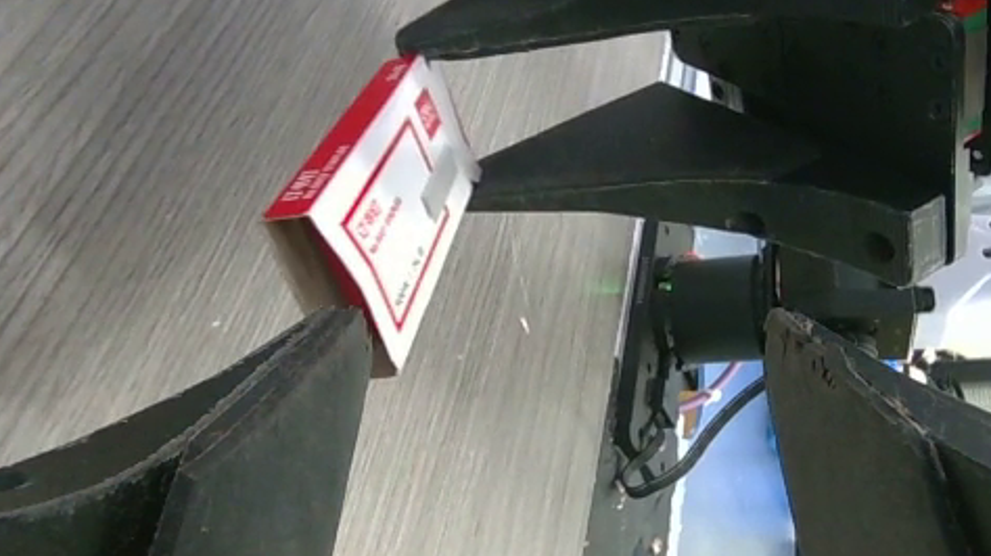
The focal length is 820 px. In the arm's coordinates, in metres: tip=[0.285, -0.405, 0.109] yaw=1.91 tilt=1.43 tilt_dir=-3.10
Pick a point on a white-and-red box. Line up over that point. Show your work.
White-and-red box: at (362, 226)
Spot straight below the gripper: (413, 343)
Offset right in the picture ≈ -0.019 m
Offset up in the picture ≈ 0.018 m
Picture right, in the arm's axes = (cos(yaw), sin(yaw)) = (cos(1.91), sin(1.91)) = (-0.333, 0.943)
Picture up, in the arm's axes = (-sin(yaw), cos(yaw)) = (-0.943, -0.333)
Move = offset right × picture right + offset up × picture up = -0.019 × (-0.333, 0.943) + 0.018 × (-0.943, -0.333) = (-0.011, -0.024) m
New position = tip + move = (0.285, -0.405) + (-0.011, -0.024) = (0.274, -0.429) m
Length of the move = √((-0.011)² + (-0.024)²) = 0.026 m
Already lined up (within 0.02 m)? 0.026 ≥ 0.02, so no
